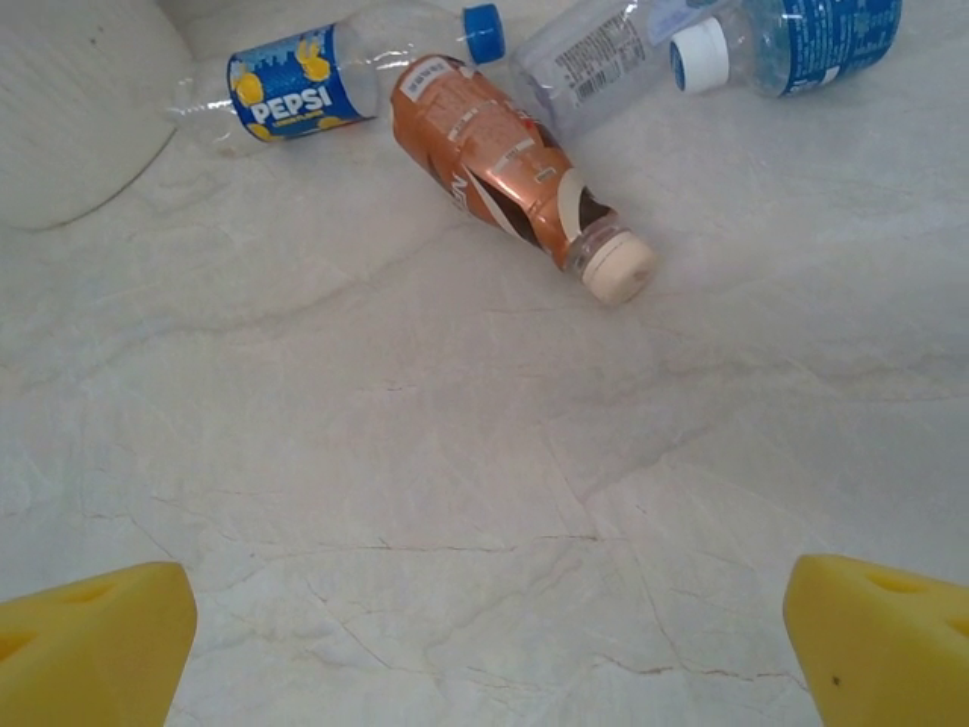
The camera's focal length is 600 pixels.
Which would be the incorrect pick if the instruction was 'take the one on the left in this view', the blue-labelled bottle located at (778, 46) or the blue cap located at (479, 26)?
the blue-labelled bottle
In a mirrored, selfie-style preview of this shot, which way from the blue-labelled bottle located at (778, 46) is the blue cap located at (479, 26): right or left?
right
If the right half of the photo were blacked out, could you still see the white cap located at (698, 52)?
no
